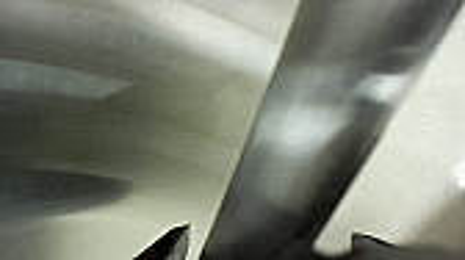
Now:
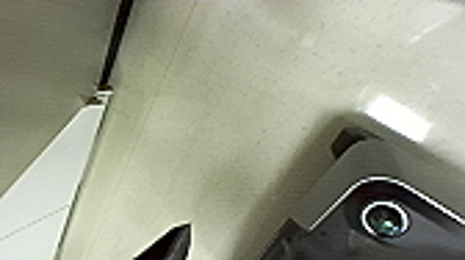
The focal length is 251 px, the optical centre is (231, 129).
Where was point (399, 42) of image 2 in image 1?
out of view
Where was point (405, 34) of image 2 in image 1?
out of view
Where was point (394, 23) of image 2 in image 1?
out of view
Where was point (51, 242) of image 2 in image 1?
out of view
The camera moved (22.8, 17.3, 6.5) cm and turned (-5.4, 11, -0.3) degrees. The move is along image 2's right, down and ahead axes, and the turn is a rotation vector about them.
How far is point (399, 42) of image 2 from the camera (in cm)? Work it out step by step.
Match in image 1: out of view, so can't triangulate
Estimated depth ≈ 54.7 cm
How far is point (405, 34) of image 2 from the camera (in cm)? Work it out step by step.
Match in image 1: out of view, so can't triangulate
Estimated depth ≈ 54.0 cm
